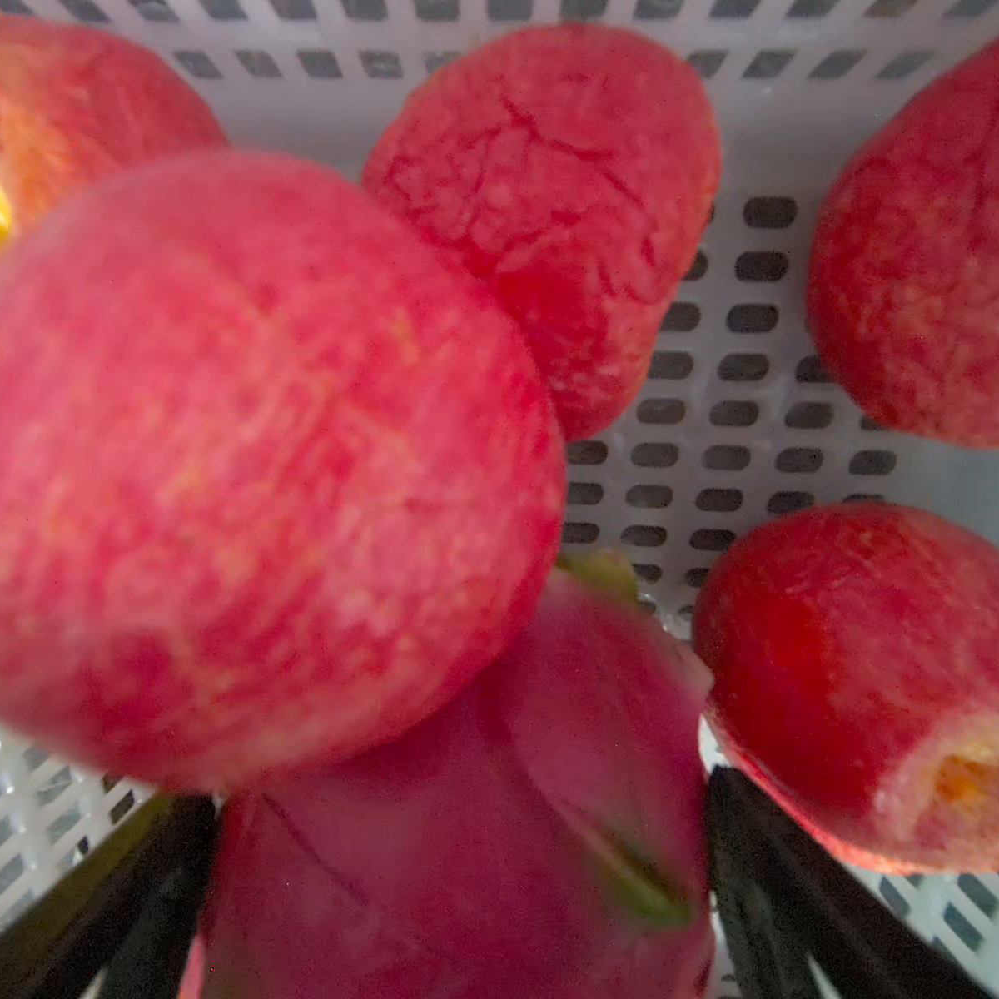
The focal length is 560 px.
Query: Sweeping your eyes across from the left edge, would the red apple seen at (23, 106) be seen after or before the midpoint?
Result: before
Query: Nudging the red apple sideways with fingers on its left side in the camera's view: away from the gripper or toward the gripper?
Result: toward the gripper
